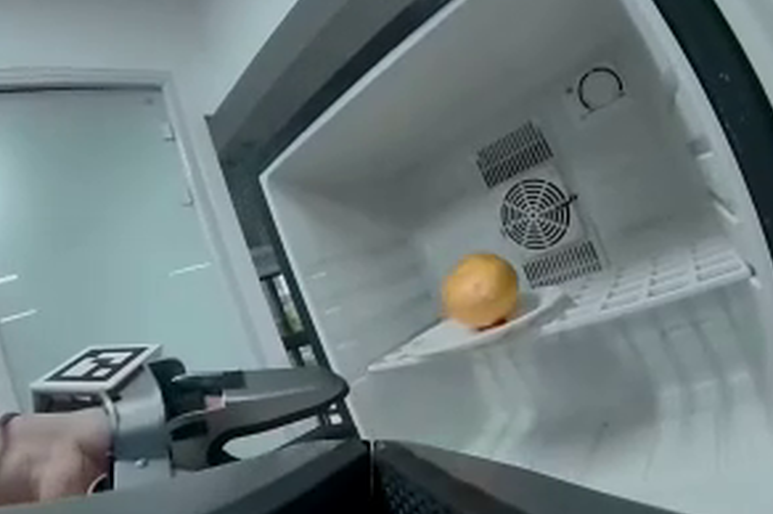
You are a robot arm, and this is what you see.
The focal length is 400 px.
Input: In this image, is the food narrower than 0.04 metres? Reply YES or NO.
Output: NO
